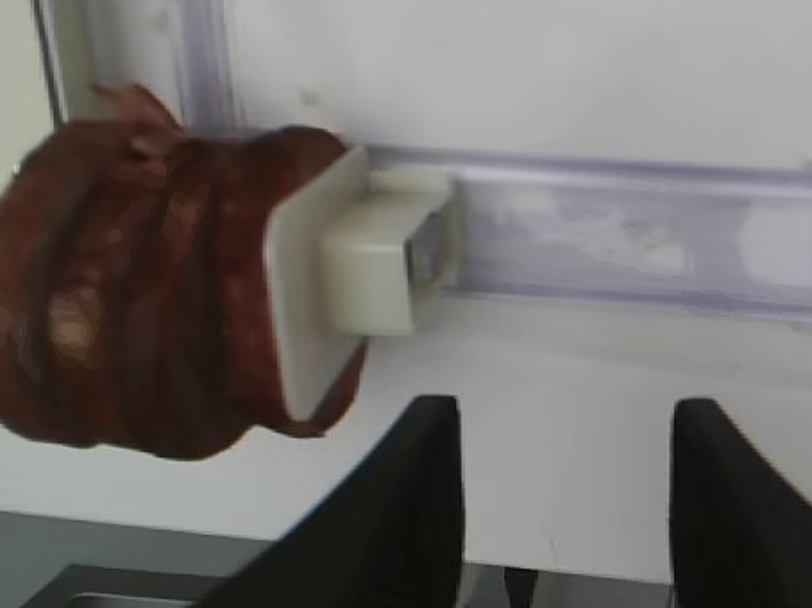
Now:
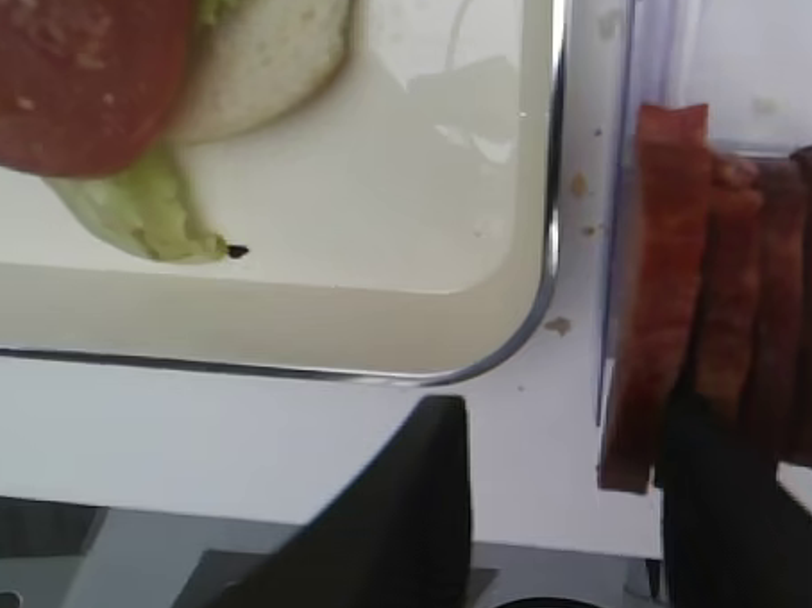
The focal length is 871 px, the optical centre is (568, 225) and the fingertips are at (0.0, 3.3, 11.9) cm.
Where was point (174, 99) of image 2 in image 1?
out of view
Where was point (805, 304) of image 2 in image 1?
[202, 265]
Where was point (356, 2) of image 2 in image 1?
out of view
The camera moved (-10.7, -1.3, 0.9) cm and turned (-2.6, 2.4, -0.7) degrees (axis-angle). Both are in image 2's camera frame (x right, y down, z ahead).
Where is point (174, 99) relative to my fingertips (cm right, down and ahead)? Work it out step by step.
In image 1: out of view, so can't triangulate
Estimated depth ~ 16.5 cm
Right of the camera = (x - centre x) * depth / focal length = (174 - 568) * 16.5 / 871 = -7.5 cm
Down from the camera = (y - centre y) * depth / focal length = (99 - 225) * 16.5 / 871 = -2.4 cm
From the fingertips = (right, down, depth) - fingertips = (-7.5, -2.4, 16.5) - (0.0, 3.3, 11.9) = (-7.5, -5.7, 4.6) cm
Is that point where the fingertips would close? no
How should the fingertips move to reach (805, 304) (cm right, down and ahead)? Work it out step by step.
In image 1: (202, 265)
Lens distortion: small
Corrected for the turn = (202, 265) rotated by (2.6, -2.4, 0.7) degrees = (158, 221)
Shift in x = 158 - 805 = -647 px
Pixels from centre = 158 - 568 = -410 px
Depth = (focal length * move right - pixels from centre * move ahead) / shift = (871 * (-10.7) - (-410) * 0.9) / (-647) = (-9319.7 - (-369)) / (-647) = -8950.7 / (-647) = 13.8 cm
Right of the camera = (x - centre x) * depth / focal length = (805 - 568) * 13.8 / 871 = 3.8 cm
Down from the camera = (y - centre y) * depth / focal length = (304 - 225) * 13.8 / 871 = 1.3 cm
From the fingertips = (right, down, depth) - fingertips = (3.8, 1.3, 13.8) - (0.0, 3.3, 11.9) = (3.8, -2.0, 1.9) cm
Is that point where the fingertips would close? no
